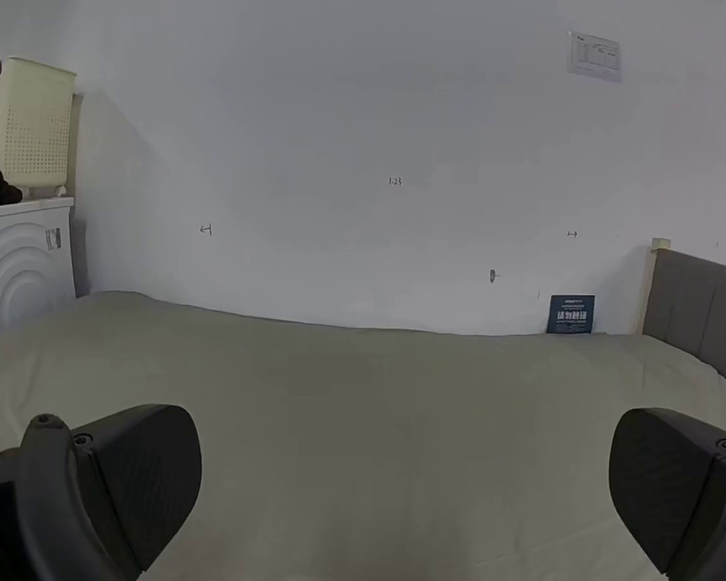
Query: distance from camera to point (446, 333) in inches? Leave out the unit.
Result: 47.4
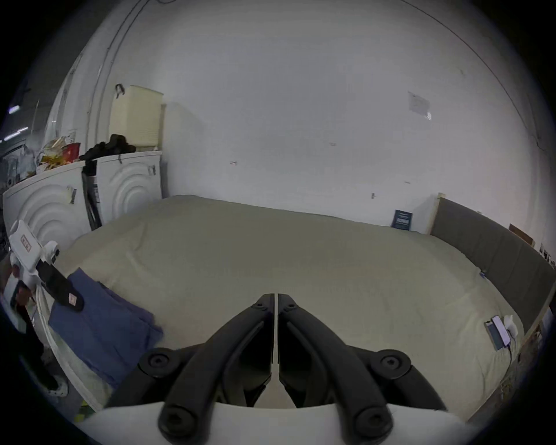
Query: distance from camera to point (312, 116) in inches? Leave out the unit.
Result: 35.2
